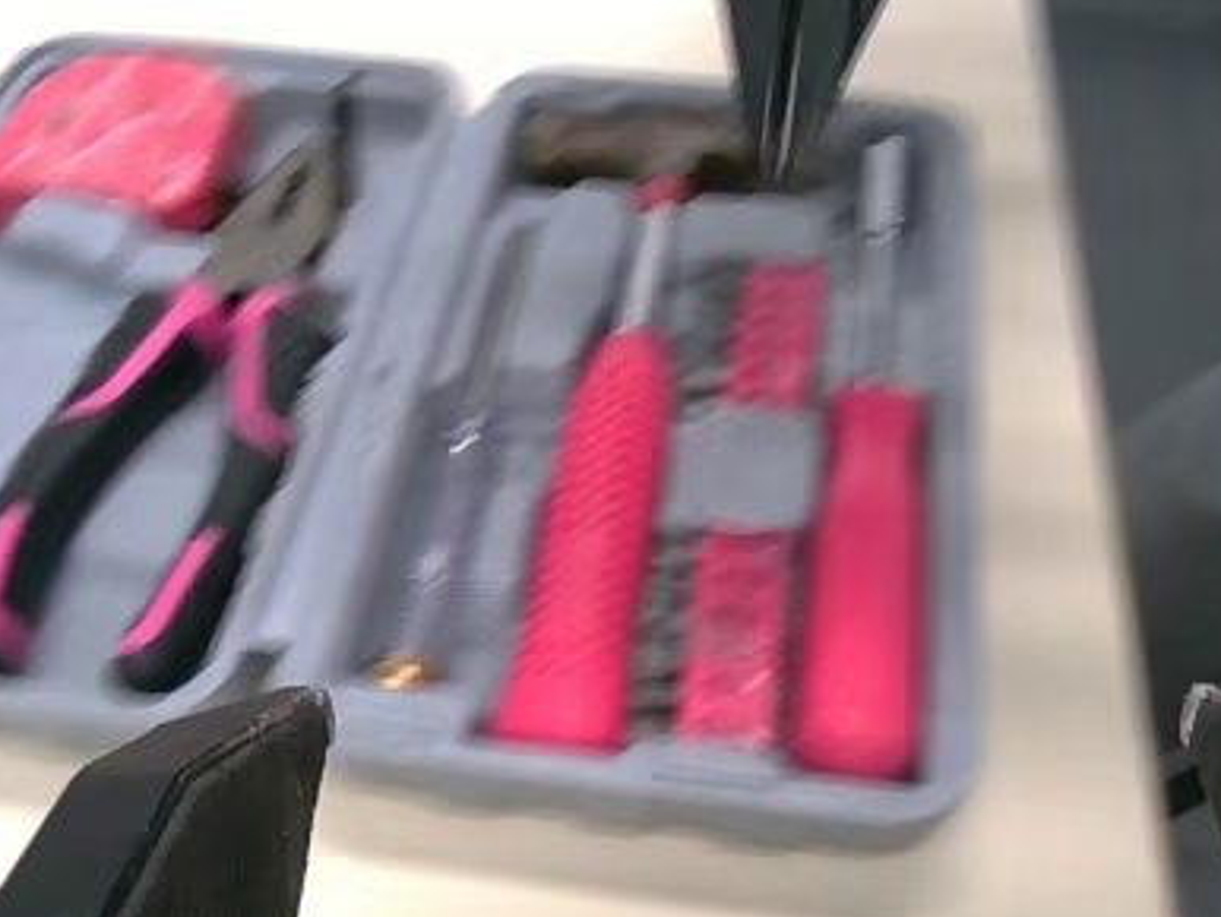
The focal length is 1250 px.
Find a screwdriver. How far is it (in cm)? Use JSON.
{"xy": [599, 516], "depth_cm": 23.5}
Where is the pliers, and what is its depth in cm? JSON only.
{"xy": [241, 317], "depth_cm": 26.6}
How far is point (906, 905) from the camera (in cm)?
20.8
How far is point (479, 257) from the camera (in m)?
0.280
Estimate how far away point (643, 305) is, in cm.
27.3
